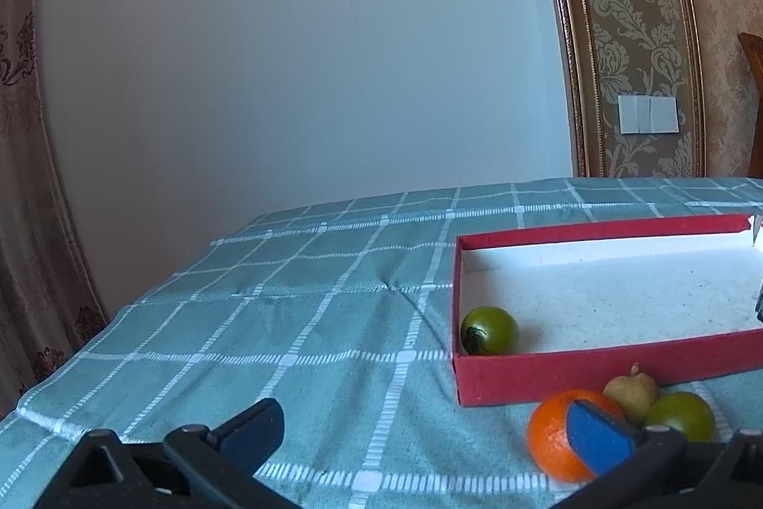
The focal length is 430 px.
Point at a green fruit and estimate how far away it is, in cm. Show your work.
Pixel: (488, 329)
Edge pixels: (460, 330), (518, 330)
Apparent size = 518 − 460 = 58 px
Actual size ≈ 3.5 cm
Distance from the camera = focal length × actual size ÷ apparent size = 430 × 3.5 ÷ 58 = 25.9 cm
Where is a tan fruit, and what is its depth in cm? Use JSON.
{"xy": [635, 392], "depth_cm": 18.2}
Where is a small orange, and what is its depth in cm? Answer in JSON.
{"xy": [546, 438], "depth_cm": 16.4}
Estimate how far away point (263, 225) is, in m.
0.689
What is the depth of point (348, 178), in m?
0.897
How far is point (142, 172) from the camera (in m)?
0.824
